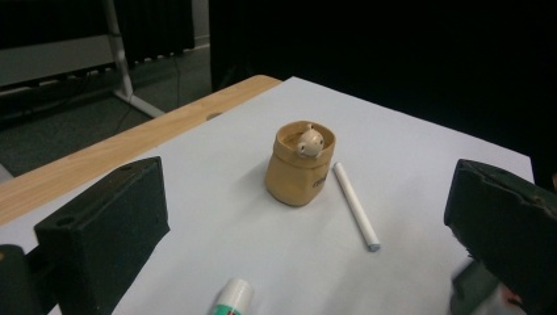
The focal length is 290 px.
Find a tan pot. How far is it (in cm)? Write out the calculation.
Location: (296, 173)
Opposite edges: (272, 156), (328, 170)
Size in the image = sqrt((328 - 272)**2 + (170 - 156)**2) = 58 px
Physical size ~ 6.9 cm
Distance from the camera = focal length * physical size / size in the image = 290 * 6.9 / 58 = 34.5 cm
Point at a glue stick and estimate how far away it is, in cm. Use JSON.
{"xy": [237, 293], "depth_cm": 23.2}
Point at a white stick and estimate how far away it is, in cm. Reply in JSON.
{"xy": [372, 240], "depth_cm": 30.7}
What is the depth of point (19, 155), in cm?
126.6
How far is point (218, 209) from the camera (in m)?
0.336
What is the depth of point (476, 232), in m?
0.077
